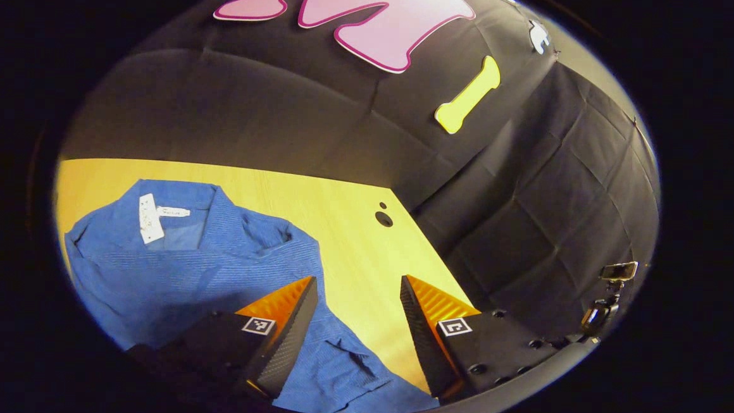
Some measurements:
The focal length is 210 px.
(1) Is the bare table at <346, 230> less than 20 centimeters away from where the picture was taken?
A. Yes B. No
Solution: B
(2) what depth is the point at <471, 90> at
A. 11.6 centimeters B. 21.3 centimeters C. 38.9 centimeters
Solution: C
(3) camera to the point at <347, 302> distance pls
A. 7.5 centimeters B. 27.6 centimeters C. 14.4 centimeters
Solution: B
